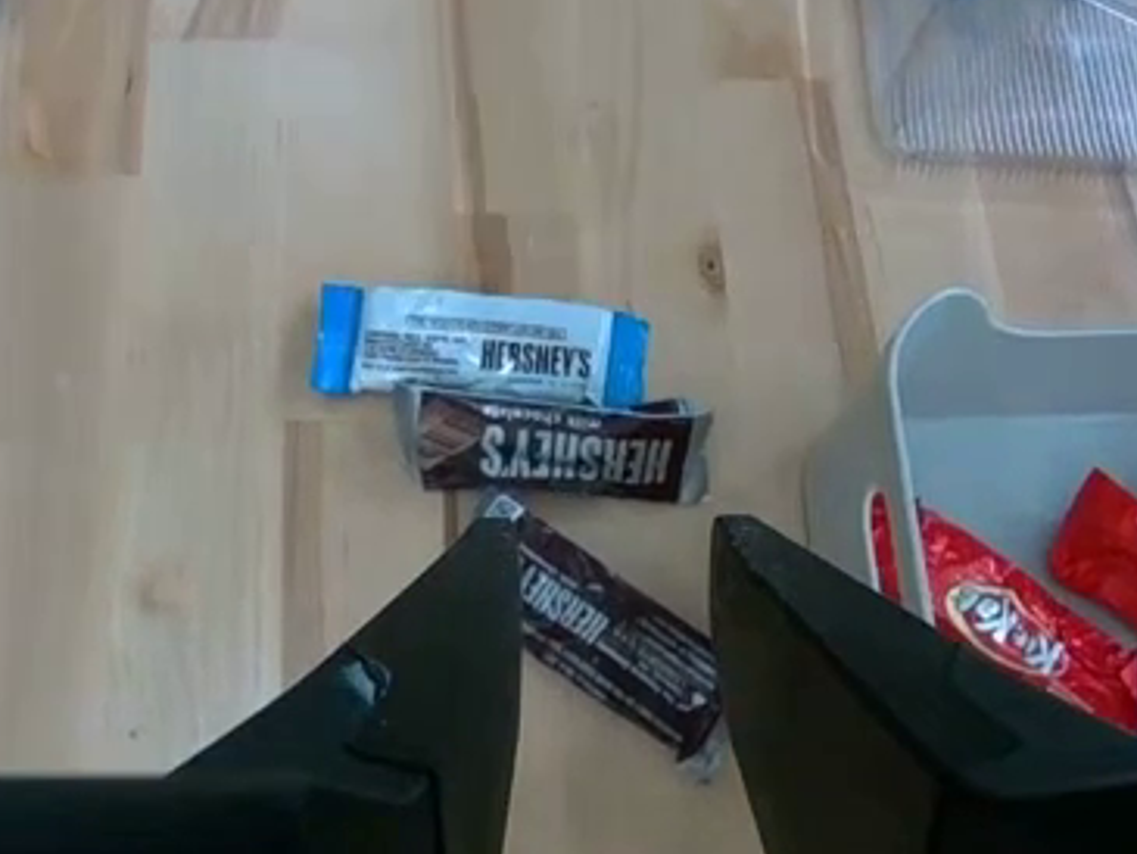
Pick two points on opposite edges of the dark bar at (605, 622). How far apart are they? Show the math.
Physical size ~ 2.8 cm
Opposite edges: (567, 677), (630, 588)
Size in pixels = sqrt((630 - 567)**2 + (677 - 588)**2) = 109 px
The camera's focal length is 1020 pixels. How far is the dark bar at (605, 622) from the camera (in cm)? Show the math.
Distance from the camera = focal length * physical size / size in pixels = 1020 * 2.8 / 109 = 26.2 cm
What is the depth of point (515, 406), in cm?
27.5
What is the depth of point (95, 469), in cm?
27.5
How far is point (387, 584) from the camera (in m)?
0.27
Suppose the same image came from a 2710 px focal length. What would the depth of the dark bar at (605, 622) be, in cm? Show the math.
Distance from the camera = focal length * physical size / size in pixels = 2710 * 2.8 / 109 = 69.6 cm
